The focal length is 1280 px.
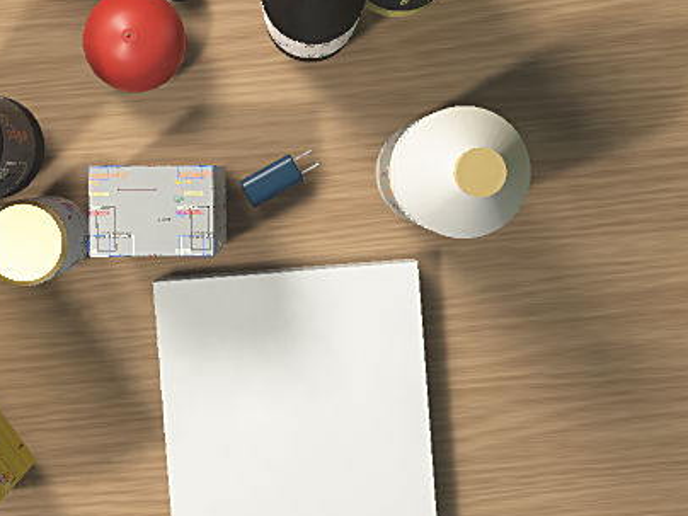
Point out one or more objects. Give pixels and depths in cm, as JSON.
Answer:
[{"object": "charger", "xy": [273, 179], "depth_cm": 105.4}, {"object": "bottle", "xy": [455, 172], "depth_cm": 78.1}]

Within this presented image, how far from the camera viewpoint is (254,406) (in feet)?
3.457

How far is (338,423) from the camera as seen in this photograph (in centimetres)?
105.7

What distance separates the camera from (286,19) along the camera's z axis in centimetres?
87.5

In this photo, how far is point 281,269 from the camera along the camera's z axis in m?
1.070

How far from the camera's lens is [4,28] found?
3.491 feet

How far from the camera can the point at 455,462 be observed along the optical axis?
1.104 meters

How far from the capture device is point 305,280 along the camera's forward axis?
3.439 feet

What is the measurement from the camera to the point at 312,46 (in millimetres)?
942
